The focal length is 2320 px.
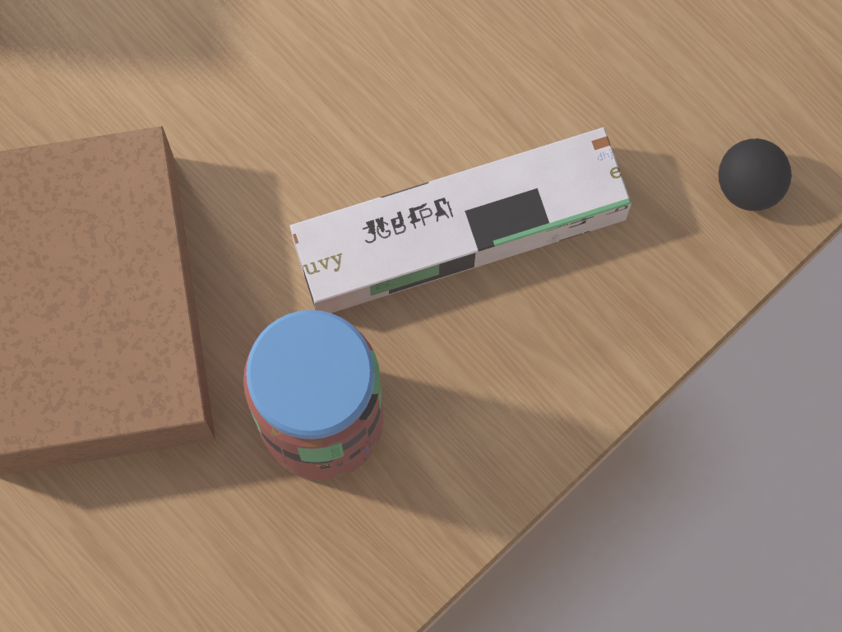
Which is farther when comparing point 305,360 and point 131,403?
point 131,403

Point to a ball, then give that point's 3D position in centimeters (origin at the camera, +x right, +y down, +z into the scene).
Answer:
(755,174), at (18.0, -7.6, 125.3)

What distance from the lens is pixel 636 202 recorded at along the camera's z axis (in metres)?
1.290

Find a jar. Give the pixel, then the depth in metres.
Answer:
[315, 394], 1.126 metres

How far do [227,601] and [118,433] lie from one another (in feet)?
0.374

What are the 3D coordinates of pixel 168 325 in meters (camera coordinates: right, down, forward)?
(-0.132, 0.005, 1.213)

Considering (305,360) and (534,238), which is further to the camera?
(534,238)

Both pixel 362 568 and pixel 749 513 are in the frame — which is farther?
pixel 749 513

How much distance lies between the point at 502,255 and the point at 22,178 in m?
0.263

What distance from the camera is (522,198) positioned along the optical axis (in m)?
1.252

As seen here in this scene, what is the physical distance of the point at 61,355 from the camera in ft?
3.968

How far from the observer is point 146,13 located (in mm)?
1313

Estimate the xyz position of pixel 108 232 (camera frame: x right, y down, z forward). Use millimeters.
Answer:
(-164, -44, 1224)

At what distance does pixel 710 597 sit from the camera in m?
1.942

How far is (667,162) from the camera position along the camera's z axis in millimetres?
1295

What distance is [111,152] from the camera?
123.3 centimetres

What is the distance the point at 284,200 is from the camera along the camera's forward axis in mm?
1290

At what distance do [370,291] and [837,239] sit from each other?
847 mm
